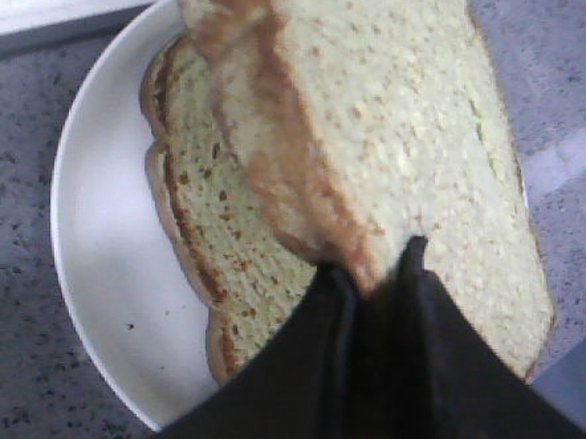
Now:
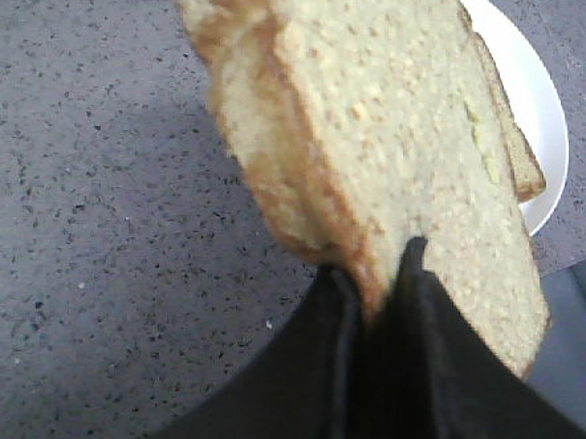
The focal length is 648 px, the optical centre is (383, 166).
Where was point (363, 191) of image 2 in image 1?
moved
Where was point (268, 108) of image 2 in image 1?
moved
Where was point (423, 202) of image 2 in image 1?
moved
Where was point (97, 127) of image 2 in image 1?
out of view
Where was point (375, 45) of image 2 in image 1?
moved
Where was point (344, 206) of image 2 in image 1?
moved
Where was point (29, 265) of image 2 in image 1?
out of view
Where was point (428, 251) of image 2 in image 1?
moved
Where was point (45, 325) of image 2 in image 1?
out of view
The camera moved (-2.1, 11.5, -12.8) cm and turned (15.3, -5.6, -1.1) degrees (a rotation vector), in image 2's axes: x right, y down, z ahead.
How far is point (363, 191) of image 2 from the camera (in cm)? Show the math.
Same point in image 1: it moved, so can't triangulate
Depth ≈ 11.3 cm
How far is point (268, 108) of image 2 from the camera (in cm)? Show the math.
Same point in image 1: it moved, so can't triangulate
Depth ≈ 10.5 cm
